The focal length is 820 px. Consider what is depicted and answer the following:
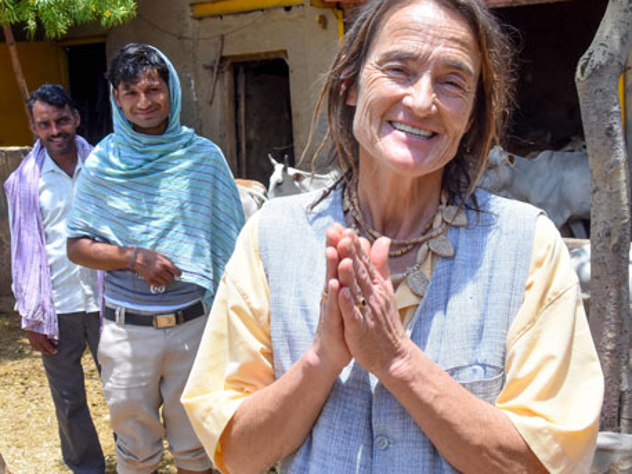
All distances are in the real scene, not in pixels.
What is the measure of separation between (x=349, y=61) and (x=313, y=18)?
24.2 ft

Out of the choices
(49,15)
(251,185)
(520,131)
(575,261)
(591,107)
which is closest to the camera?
(591,107)

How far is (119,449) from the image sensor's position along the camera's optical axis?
3352 mm

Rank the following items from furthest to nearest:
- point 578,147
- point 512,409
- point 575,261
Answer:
1. point 578,147
2. point 575,261
3. point 512,409

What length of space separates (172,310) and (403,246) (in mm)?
1935

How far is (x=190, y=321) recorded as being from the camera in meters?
3.35

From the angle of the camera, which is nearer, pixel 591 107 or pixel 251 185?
pixel 591 107

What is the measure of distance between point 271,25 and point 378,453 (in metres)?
8.26

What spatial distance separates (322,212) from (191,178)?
189 centimetres

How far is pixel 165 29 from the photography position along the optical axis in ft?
33.7

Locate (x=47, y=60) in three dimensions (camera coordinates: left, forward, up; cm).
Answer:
(393, 1191, 260)

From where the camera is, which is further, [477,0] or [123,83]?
[123,83]

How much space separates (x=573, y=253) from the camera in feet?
17.1

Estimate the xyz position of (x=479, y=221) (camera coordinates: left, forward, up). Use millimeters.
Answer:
(-303, 1518, 28)

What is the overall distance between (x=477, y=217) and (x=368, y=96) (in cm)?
30

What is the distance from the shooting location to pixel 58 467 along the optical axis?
443cm

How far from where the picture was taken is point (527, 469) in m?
1.34

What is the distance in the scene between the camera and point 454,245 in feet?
4.93

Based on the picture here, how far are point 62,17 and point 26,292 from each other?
3375 mm

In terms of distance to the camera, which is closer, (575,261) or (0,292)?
(575,261)

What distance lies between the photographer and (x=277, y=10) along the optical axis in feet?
29.7

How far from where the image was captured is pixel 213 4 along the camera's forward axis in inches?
382

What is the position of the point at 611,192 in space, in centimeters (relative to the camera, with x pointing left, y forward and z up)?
(-115, 318, 17)
